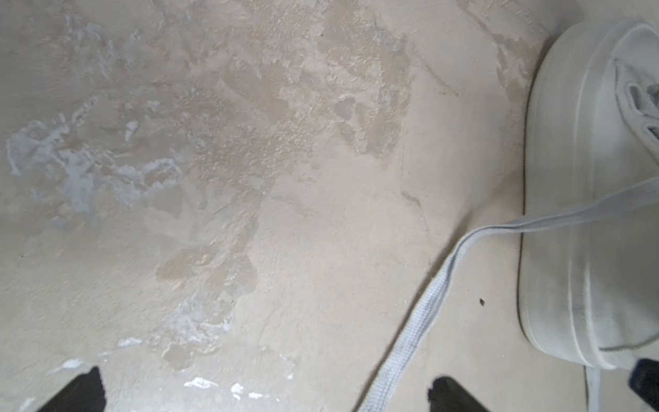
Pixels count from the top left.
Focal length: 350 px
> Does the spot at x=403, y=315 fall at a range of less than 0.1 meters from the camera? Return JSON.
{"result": false}
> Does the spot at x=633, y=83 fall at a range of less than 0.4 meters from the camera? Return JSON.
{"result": true}
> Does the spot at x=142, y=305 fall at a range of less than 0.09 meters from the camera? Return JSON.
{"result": false}
